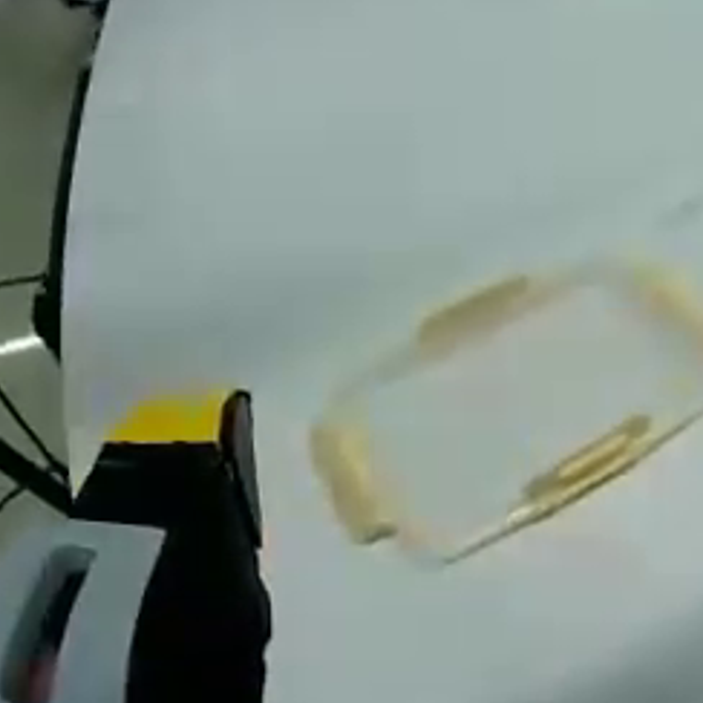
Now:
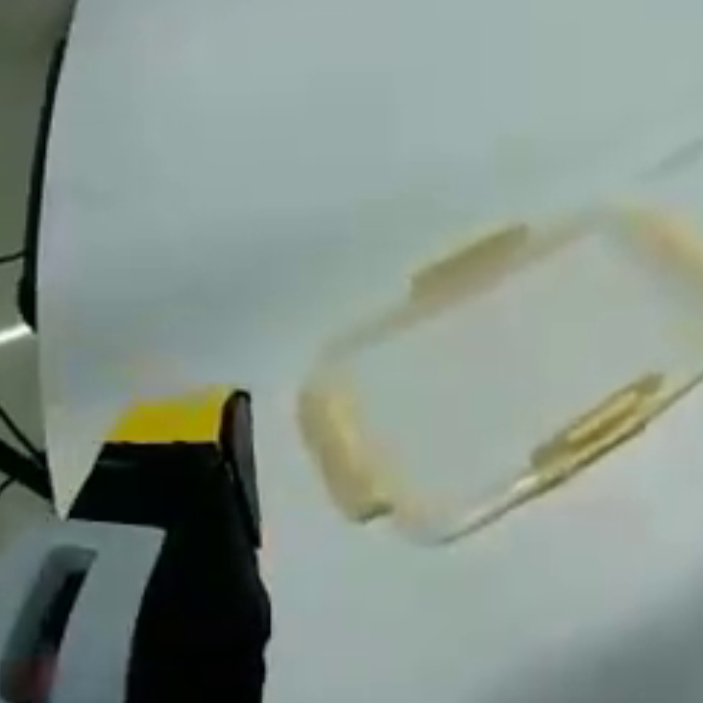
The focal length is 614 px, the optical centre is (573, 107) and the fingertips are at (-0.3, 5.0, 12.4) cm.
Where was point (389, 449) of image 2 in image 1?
[396, 482]
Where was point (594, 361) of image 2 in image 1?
[587, 406]
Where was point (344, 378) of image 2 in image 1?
[355, 417]
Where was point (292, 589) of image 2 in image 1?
[297, 601]
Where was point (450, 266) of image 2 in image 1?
[456, 312]
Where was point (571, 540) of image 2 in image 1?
[566, 569]
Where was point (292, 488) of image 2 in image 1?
[296, 504]
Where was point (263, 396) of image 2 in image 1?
[270, 415]
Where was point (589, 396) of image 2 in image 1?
[580, 436]
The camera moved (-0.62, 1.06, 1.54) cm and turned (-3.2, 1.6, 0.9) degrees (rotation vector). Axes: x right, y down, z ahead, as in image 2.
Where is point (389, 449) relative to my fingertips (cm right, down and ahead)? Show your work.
Match in image 1: (396, 482)
Lens distortion: too large to triangulate
Depth by eye: about 22.3 cm
Right of the camera: about -7.8 cm
Down from the camera: about 14.6 cm
Offset = (right, down, depth) - fingertips = (-7.8, 14.6, 22.3) - (-0.3, 5.0, 12.4) = (-7.5, 9.6, 9.9) cm
Is that point where the fingertips would close? no
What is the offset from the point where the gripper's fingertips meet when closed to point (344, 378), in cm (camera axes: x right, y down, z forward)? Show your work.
Match in image 1: (355, 417)
Lens distortion: too large to triangulate
Depth by eye: about 24.7 cm
Right of the camera: about -10.5 cm
Down from the camera: about 12.4 cm
Offset = (right, down, depth) - fingertips = (-10.5, 12.4, 24.7) - (-0.3, 5.0, 12.4) = (-10.2, 7.4, 12.3) cm
Is that point where the fingertips would close? no
